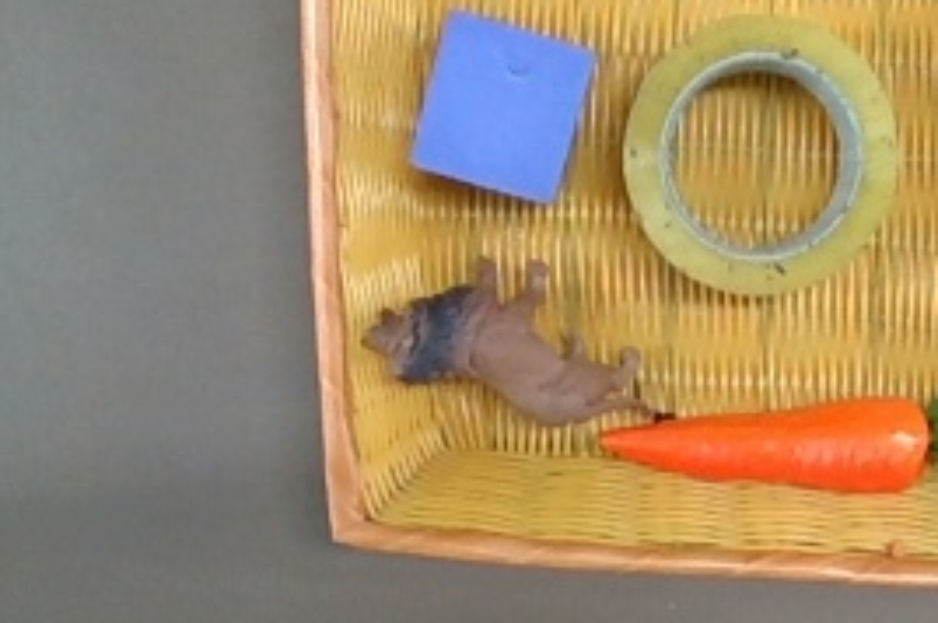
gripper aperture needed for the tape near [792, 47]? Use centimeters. About 11.1 centimeters.
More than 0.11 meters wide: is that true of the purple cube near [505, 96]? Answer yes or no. No
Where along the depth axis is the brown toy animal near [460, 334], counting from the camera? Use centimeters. 55.6 centimeters or so.
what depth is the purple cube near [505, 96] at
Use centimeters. I'd say 52.9 centimeters.
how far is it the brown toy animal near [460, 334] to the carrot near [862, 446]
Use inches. They're about 7.0 inches apart.
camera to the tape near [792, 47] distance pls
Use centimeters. Estimated at 53.9 centimeters.
